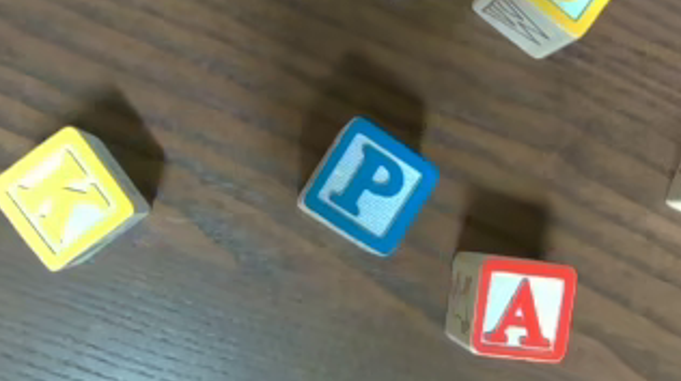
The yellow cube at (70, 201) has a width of 3.3 centimeters.
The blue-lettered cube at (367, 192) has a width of 3.1 centimeters.
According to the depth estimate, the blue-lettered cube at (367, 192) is 20.0 centimeters from the camera.
